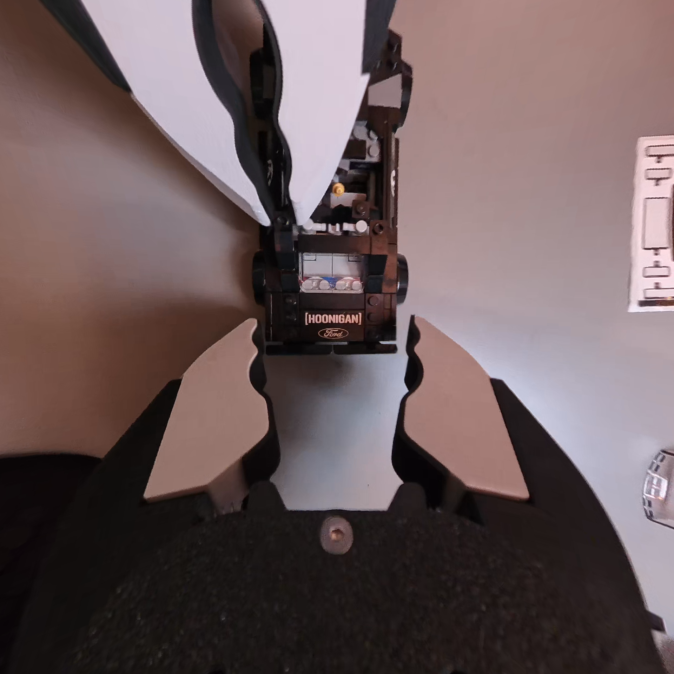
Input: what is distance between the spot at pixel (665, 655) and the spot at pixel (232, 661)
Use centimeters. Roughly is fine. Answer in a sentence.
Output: The spot at pixel (665, 655) and the spot at pixel (232, 661) are 34cm apart.
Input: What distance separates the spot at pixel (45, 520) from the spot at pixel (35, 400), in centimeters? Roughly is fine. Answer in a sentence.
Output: The spot at pixel (35, 400) lies at a distance from the spot at pixel (45, 520) of about 6cm.
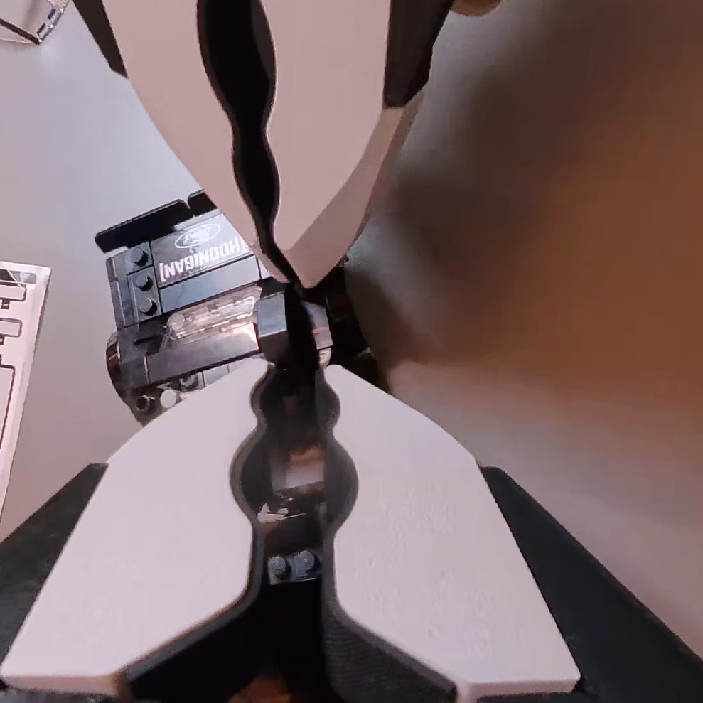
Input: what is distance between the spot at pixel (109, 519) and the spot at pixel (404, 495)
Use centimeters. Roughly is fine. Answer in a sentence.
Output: The spot at pixel (109, 519) and the spot at pixel (404, 495) are 4cm apart.
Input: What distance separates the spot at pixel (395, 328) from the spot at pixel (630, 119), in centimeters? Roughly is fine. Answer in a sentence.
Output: The spot at pixel (630, 119) lies at a distance from the spot at pixel (395, 328) of about 9cm.
